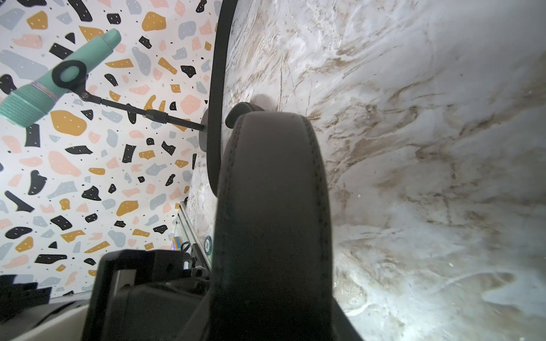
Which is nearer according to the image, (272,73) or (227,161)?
(227,161)

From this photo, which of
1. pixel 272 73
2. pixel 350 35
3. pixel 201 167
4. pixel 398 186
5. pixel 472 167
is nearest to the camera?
pixel 472 167

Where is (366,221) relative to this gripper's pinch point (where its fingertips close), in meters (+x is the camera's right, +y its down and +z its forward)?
(0.091, -0.005, 0.084)

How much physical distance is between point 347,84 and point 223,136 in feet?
1.009

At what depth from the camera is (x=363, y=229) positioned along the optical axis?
0.594 feet

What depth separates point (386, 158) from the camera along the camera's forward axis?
0.172m

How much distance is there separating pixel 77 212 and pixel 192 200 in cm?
30.3

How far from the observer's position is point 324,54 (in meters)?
0.242

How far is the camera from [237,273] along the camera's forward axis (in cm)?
5.7

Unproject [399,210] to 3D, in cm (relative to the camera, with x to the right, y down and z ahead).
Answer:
(10.9, 3.2, 15.9)

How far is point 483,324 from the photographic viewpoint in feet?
0.388

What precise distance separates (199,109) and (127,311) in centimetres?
61.4

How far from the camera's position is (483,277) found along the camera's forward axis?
120 mm

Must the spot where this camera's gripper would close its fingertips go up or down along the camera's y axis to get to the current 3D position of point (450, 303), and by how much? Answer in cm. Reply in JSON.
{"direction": "down", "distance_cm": 3.5}

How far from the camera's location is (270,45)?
342mm

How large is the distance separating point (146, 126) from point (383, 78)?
0.607 metres

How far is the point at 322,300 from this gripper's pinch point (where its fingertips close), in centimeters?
4.4

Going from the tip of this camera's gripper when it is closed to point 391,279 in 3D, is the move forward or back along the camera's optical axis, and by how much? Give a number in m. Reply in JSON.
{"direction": "forward", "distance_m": 0.063}

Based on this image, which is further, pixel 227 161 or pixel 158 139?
pixel 158 139

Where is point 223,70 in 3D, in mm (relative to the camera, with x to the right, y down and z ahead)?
(-115, -236, 488)

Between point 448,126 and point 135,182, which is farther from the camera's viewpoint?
point 135,182

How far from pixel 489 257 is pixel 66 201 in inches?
30.90

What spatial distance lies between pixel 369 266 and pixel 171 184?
0.636 meters

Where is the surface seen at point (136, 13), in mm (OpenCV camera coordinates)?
(-341, -374, 489)

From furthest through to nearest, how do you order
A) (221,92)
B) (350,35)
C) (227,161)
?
(221,92), (350,35), (227,161)

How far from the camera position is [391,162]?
0.168m

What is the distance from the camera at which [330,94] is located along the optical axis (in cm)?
22.8
